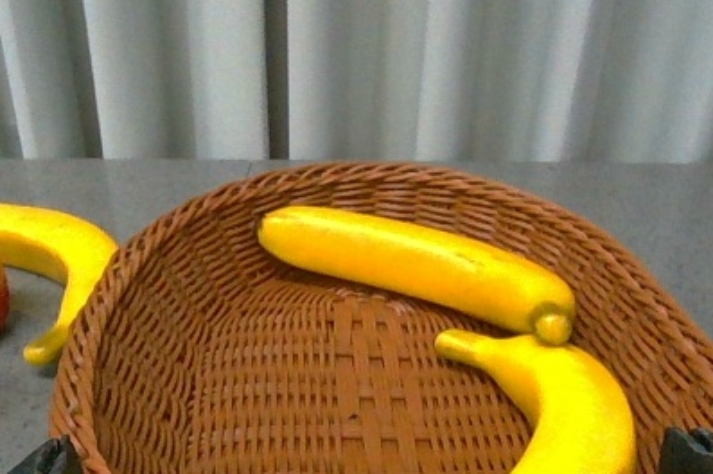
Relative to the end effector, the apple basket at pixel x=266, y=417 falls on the left.
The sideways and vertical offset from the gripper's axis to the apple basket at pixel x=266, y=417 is 1.9 cm to the left and 14.5 cm down.
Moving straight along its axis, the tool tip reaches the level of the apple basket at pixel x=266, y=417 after 17.9 cm.
